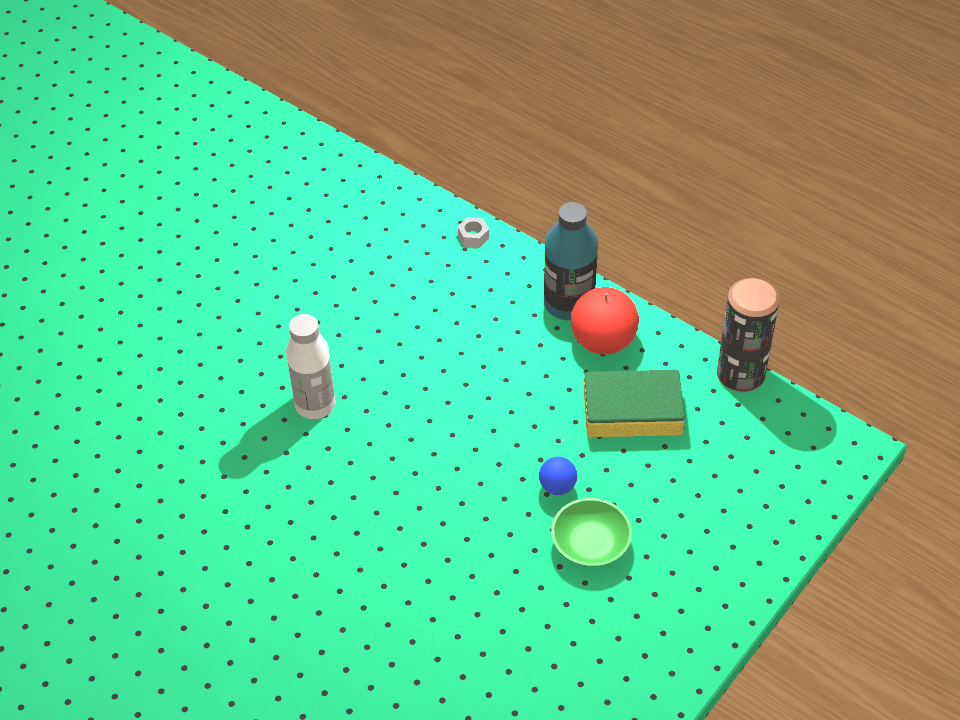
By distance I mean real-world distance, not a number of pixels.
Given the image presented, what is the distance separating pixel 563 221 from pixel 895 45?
1.793 m

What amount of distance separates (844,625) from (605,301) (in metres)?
0.943

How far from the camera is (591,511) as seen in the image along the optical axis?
68.37 inches

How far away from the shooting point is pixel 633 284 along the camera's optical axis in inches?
117.48

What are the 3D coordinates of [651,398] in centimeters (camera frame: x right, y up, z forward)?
(18.2, -4.1, 179.9)

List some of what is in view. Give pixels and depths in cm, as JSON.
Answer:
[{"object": "ball", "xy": [558, 475], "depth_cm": 173.3}, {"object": "bowl", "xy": [591, 531], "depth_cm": 172.8}]

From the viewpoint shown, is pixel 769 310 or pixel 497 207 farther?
pixel 497 207

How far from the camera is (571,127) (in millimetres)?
3238

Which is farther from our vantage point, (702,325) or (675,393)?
(702,325)

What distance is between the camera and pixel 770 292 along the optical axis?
1.756 meters

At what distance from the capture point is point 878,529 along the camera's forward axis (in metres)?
2.654

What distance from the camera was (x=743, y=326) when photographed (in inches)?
69.15

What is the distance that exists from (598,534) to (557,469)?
0.078 metres

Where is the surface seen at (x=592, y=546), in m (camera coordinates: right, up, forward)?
(0.114, -0.189, 1.716)

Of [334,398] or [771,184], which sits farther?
[771,184]

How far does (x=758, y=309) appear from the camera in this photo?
5.713 feet

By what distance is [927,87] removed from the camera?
3295 millimetres

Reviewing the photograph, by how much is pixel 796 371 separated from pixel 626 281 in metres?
0.344
